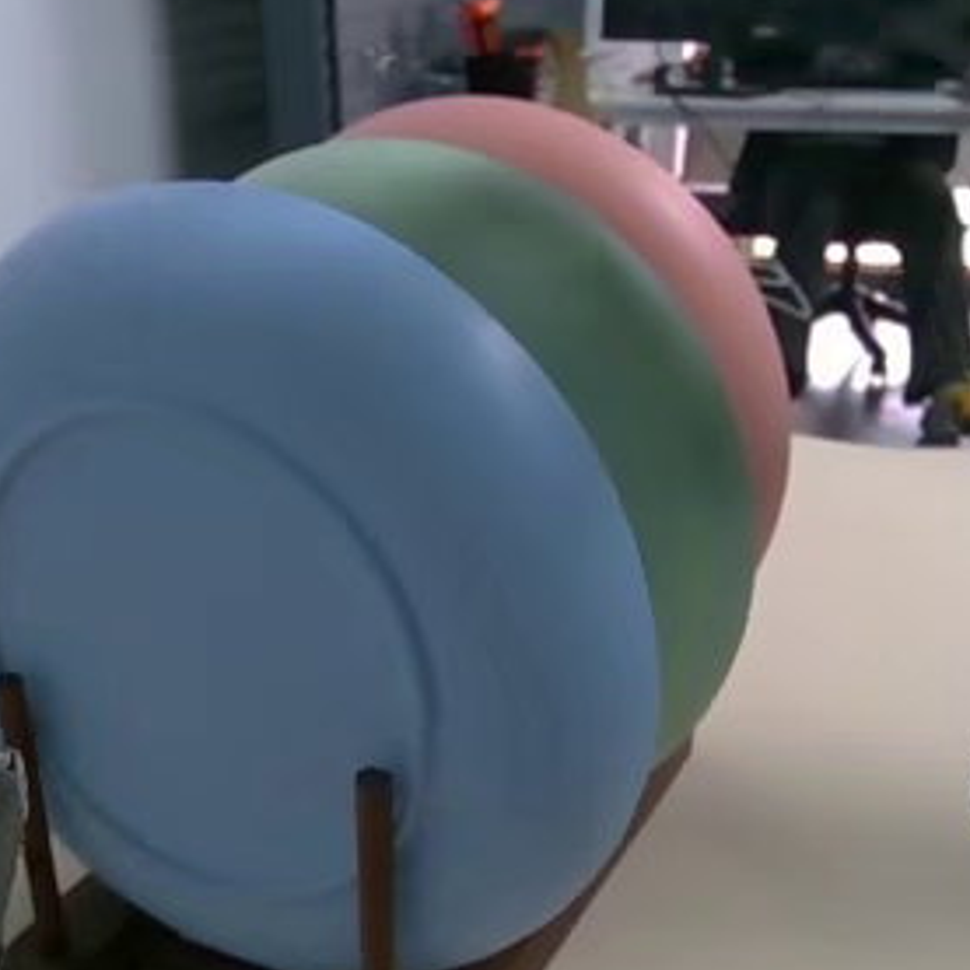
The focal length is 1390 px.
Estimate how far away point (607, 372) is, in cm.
30.2
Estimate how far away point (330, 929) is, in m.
0.31
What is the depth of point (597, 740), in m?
0.27
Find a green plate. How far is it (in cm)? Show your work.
Position in the image: (520, 250)
Opposite edges: (388, 140), (742, 631)
Apparent size = √((742 − 388)² + (631 − 140)²) = 605 px
Actual size ≈ 14.3 cm
Distance from the camera = focal length × actual size / apparent size = 1390 × 14.3 / 605 = 32.9 cm
